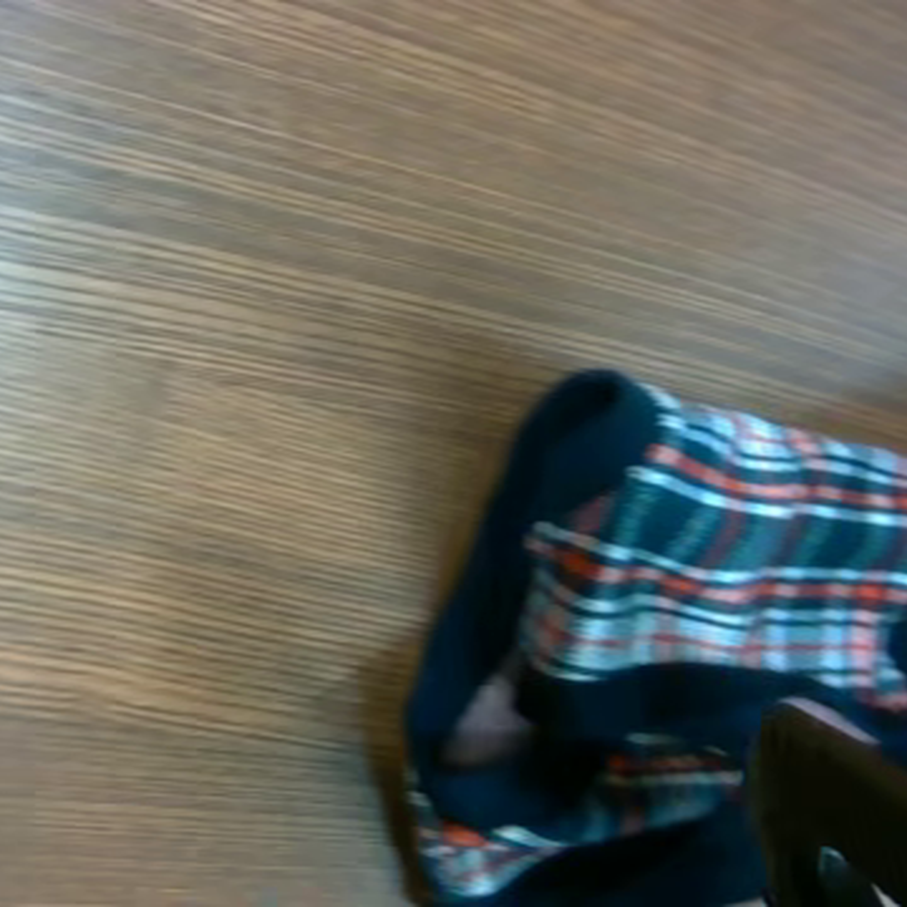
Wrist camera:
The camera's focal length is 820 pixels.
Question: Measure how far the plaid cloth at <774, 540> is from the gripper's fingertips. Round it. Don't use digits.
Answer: twenty centimetres

